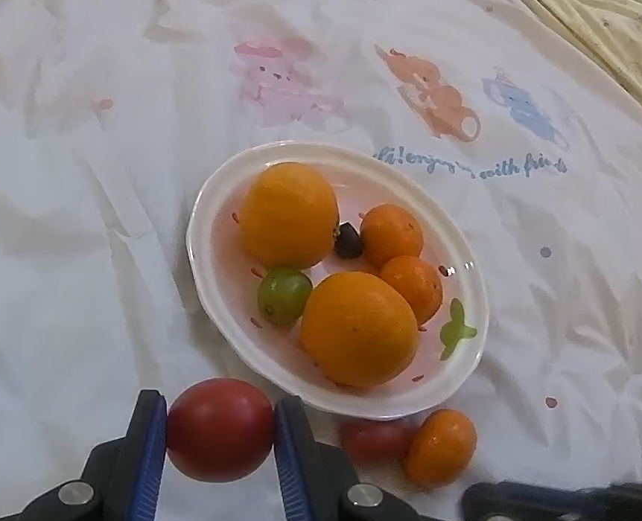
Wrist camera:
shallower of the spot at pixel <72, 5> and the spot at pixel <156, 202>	the spot at pixel <156, 202>
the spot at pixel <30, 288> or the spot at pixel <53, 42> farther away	the spot at pixel <53, 42>
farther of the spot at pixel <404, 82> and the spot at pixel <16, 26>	the spot at pixel <404, 82>
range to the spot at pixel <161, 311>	221mm
